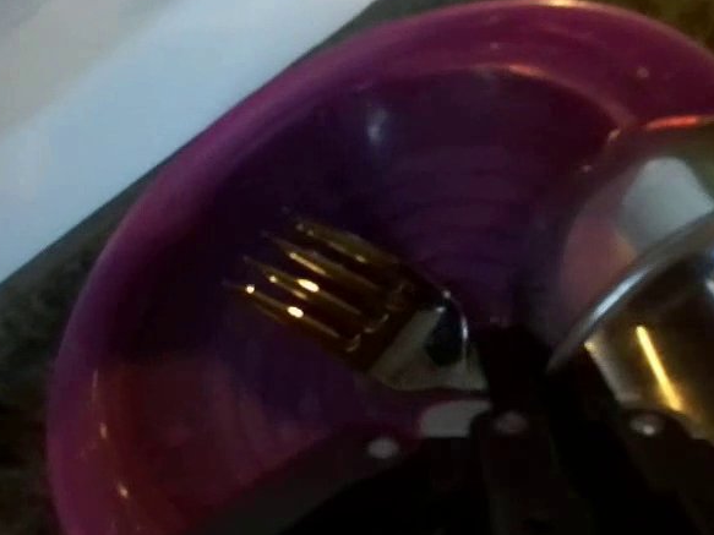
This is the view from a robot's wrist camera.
Question: Where in the image can you see a fork? If something is missing from the image, reply "none".
Answer: <365, 310>

